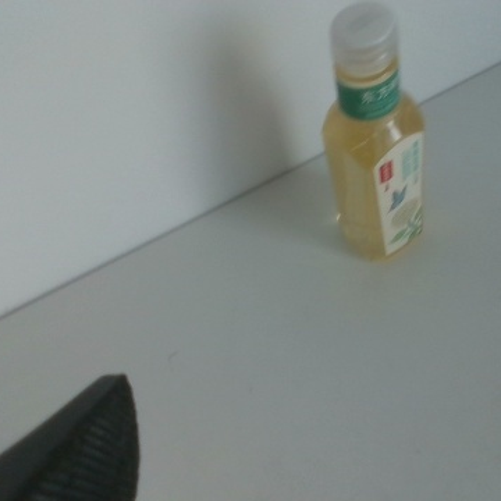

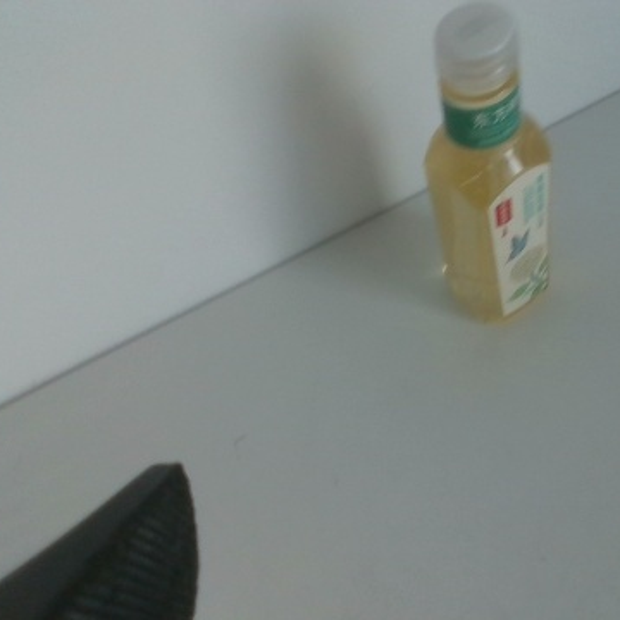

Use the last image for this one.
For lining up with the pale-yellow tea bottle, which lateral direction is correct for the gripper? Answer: right
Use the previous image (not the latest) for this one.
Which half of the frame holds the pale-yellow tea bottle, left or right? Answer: right
